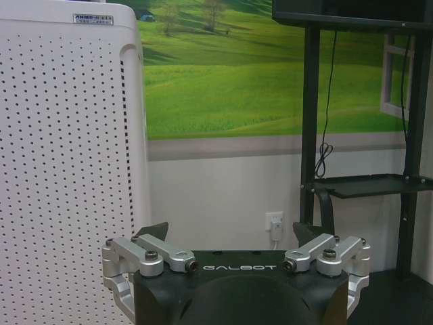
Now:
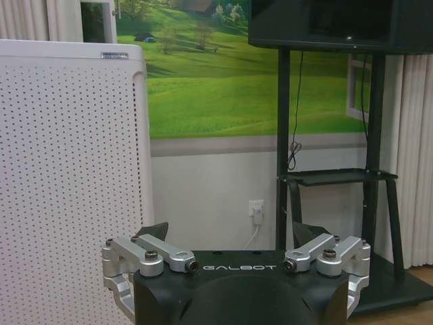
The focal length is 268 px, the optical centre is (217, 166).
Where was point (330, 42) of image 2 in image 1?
[373, 18]
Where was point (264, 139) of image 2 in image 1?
[285, 140]
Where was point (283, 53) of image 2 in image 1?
[312, 33]
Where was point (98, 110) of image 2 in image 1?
[70, 98]
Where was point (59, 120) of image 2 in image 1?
[14, 113]
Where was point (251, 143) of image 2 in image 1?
[269, 144]
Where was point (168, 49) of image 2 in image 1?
[169, 30]
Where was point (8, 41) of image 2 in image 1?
out of view
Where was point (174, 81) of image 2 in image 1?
[177, 69]
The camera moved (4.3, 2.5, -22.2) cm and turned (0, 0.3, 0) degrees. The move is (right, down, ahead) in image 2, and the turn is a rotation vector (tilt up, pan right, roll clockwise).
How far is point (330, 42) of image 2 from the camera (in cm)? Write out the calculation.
Match in image 1: (373, 18)
Lens distortion: small
Corrected for the turn = (373, 18) rotated by (0, -0.3, 0) degrees = (371, 18)
Disparity in x = 371 - 330 = 41 px
Pixels from centre = 371 - 217 = 154 px
Depth = (focal length * move right - pixels from centre * move ahead) / disparity = (268 * 4.3 - 154 * (-22.2)) / 41 = (1152.4 - (-3418.8)) / 41 = 4571.2 / 41 = 111.5 cm
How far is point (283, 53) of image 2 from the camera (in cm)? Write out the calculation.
Match in image 1: (312, 33)
Lens distortion: small
Corrected for the turn = (312, 33) rotated by (0, -0.3, 0) degrees = (310, 33)
Disparity in x = 310 - 283 = 27 px
Pixels from centre = 310 - 217 = 93 px
Depth = (focal length * move right - pixels from centre * move ahead) / disparity = (268 * 4.3 - 93 * (-22.2)) / 27 = (1152.4 - (-2064.6)) / 27 = 3217 / 27 = 119.1 cm
